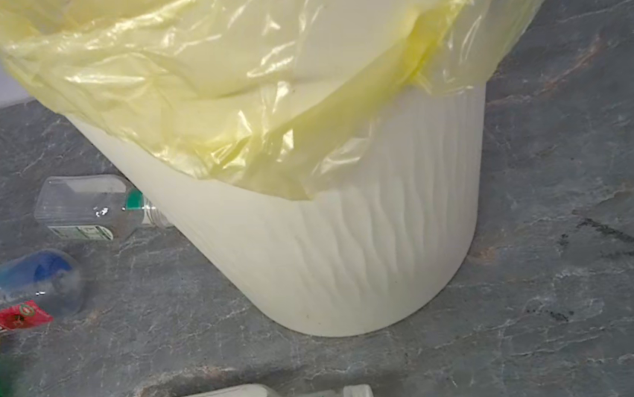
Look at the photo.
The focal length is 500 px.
Question: Who's closer to the camera, point 42,341 or point 432,124?
A) point 432,124
B) point 42,341
Answer: A

Question: Check if point 189,346 is closer to camera than point 100,253.
A) No
B) Yes
Answer: B

Question: What's the depth to point 569,273?
A) 174 cm
B) 19 cm
C) 39 cm
D) 83 cm
Answer: C

Question: distance from point 432,124 to point 100,253?
A) 82 cm
B) 22 cm
C) 12 cm
D) 43 cm
Answer: D

Question: Quick check: how far is point 474,187 from point 42,341?
A) 21 cm
B) 45 cm
C) 207 cm
D) 97 cm
Answer: B

